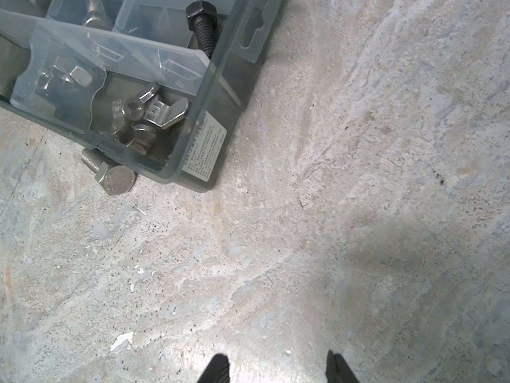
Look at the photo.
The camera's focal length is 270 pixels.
The white label at 203,154 lies roughly 118 mm from the fingertips.
The black bolt at 200,11 lies roughly 216 mm from the fingertips.
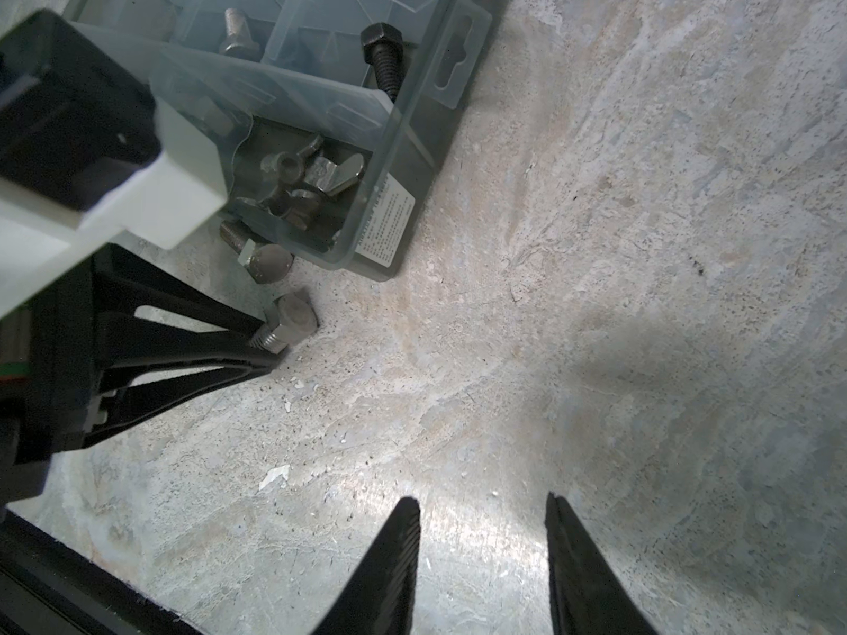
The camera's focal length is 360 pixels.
The black screw at 381,38 lies roughly 216 mm from the fingertips.
The white label at 392,210 lies roughly 122 mm from the fingertips.
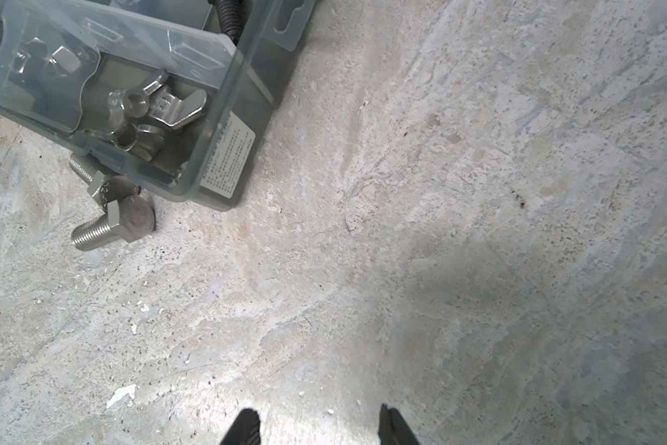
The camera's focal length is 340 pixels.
The silver screw at 129,219 lies roughly 151 mm from the fingertips.
The white label at 229,156 lies roughly 118 mm from the fingertips.
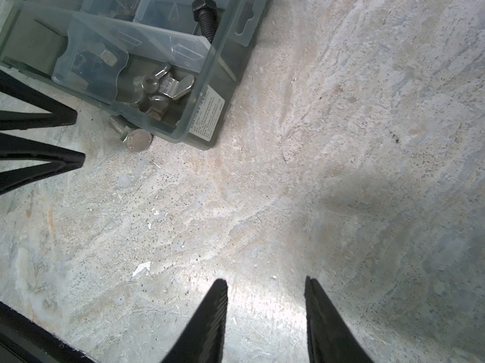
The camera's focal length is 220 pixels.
The white label at 208,112 lies roughly 121 mm from the fingertips.
The silver screw at 135,136 lies roughly 174 mm from the fingertips.
